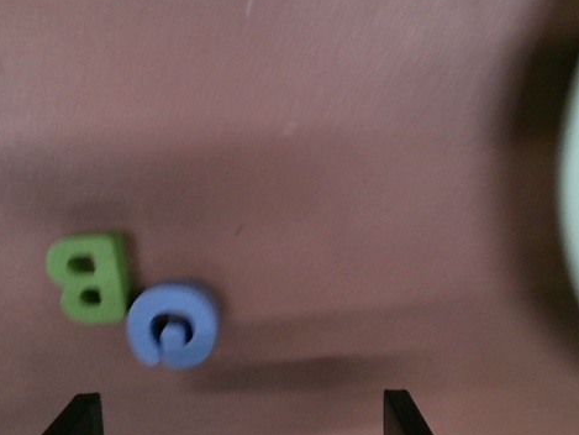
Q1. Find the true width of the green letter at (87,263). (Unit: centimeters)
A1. About 2.5cm.

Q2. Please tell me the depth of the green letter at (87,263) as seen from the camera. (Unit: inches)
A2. About 6.6in.

